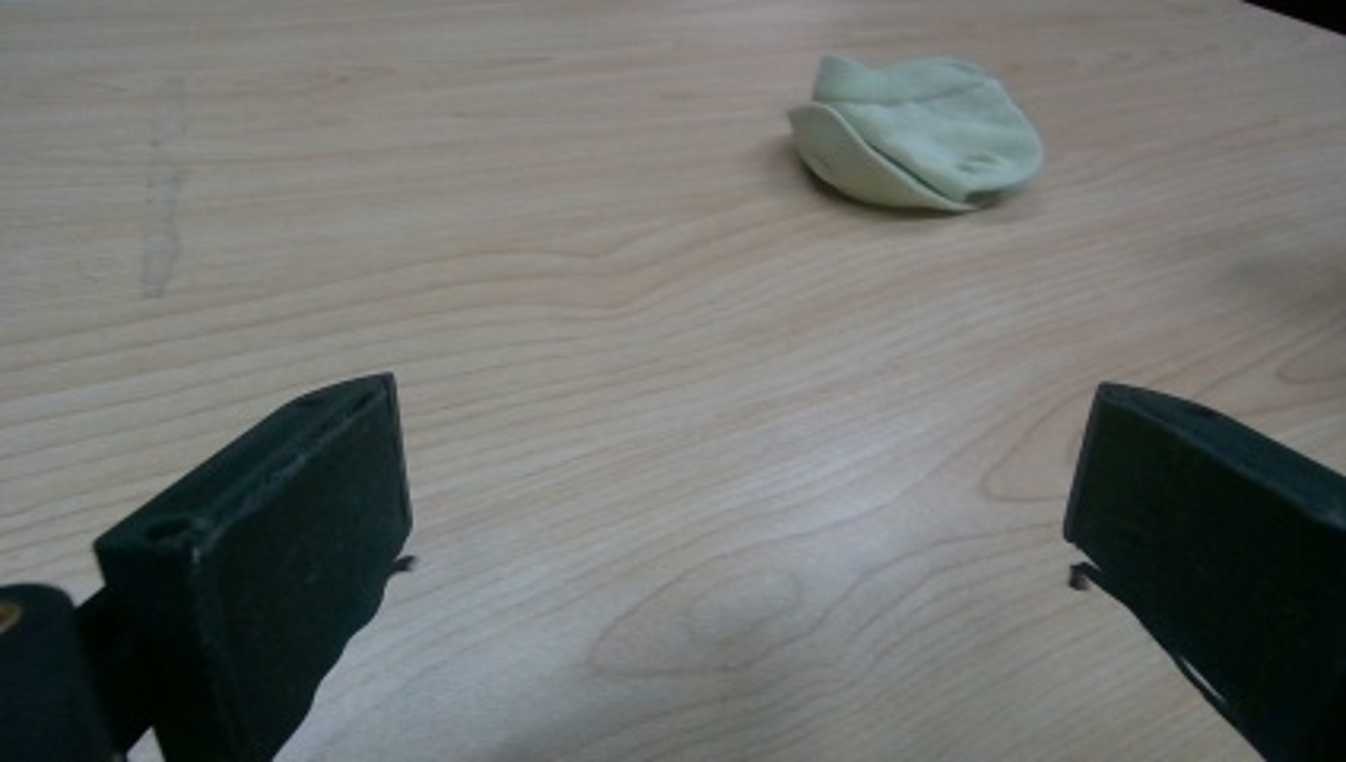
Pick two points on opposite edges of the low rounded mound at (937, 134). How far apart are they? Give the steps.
Actual size: about 9.5 cm
Opposite edges: (792, 134), (1036, 134)
Size in the image = 1036 - 792 = 244 px
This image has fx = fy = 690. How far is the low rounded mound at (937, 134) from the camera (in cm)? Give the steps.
Distance from the camera = focal length * actual size / size in the image = 690 * 9.5 / 244 = 26.9 cm
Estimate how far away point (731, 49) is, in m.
0.365
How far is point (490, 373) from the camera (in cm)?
17.5
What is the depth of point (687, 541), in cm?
14.5
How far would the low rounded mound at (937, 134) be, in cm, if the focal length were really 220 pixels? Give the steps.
Distance from the camera = focal length * actual size / size in the image = 220 * 9.5 / 244 = 8.6 cm
